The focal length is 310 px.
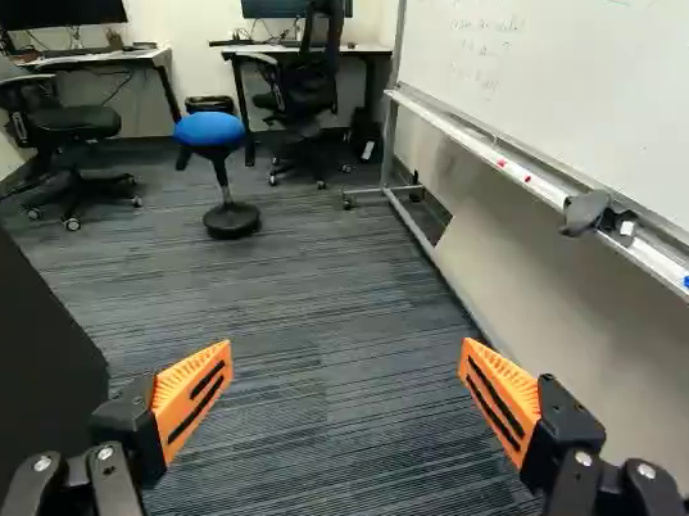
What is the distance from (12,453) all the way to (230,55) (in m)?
2.35

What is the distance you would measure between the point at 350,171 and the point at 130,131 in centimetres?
204.7

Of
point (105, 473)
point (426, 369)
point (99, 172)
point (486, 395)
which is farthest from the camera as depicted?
point (99, 172)

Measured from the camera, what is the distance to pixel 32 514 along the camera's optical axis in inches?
3.02

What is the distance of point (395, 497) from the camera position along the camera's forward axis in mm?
806

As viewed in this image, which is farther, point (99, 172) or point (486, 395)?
point (99, 172)

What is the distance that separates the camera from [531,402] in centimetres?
12.1

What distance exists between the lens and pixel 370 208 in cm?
206.5

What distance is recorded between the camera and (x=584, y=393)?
0.88 m

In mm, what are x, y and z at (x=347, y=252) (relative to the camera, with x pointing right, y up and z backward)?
(11, 29, -1689)

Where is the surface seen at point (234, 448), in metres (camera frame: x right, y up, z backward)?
(-0.343, -0.590, -0.892)

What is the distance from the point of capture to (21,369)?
0.64 m

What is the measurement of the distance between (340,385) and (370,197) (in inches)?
53.16

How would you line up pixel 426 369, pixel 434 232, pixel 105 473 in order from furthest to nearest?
pixel 434 232 > pixel 426 369 > pixel 105 473

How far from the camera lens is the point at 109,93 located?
2573 millimetres

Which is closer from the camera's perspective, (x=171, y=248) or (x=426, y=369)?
(x=426, y=369)

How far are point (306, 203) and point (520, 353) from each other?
153.5 cm

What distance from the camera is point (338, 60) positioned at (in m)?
1.99

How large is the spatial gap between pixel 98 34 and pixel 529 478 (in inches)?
135.24

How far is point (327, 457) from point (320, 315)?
0.57 metres

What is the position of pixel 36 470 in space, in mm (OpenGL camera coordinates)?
(-102, -70, -90)

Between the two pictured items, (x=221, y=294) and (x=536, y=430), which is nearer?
(x=536, y=430)

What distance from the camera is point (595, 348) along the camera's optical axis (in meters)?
0.86
